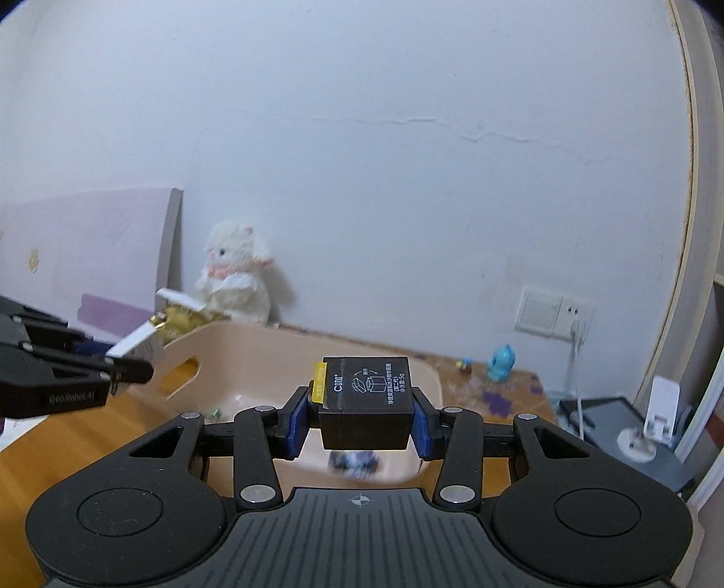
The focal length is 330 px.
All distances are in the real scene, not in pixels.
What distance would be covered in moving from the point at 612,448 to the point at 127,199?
1212 millimetres

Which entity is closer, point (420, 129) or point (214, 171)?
point (420, 129)

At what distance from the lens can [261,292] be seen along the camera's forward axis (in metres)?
0.656

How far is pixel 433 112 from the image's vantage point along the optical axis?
54.2cm

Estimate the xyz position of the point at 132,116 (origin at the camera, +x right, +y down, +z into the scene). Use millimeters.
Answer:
(-628, -563, 656)

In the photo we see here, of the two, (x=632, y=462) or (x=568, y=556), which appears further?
(x=632, y=462)

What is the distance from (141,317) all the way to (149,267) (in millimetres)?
125

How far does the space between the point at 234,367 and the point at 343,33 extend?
2.206 ft

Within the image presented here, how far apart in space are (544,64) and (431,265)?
497 mm

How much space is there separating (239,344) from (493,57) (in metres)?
0.688

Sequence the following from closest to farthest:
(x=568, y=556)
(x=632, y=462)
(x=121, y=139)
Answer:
(x=568, y=556) < (x=632, y=462) < (x=121, y=139)

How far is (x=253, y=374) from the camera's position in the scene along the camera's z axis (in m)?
0.442

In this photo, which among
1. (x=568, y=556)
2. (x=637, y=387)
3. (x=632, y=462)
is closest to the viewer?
(x=568, y=556)

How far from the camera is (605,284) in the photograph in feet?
1.855

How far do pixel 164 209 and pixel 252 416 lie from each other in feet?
2.505

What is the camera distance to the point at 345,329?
719 mm

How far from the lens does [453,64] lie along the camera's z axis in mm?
497

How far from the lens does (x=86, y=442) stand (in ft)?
1.002

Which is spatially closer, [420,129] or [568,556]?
[568,556]

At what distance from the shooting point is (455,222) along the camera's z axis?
1.977 feet

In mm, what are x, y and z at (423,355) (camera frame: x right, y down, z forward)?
(133, 75, 683)

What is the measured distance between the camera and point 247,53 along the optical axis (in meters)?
0.558

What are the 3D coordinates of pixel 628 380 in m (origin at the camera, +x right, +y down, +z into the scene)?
(0.645, 0.147, 0.608)
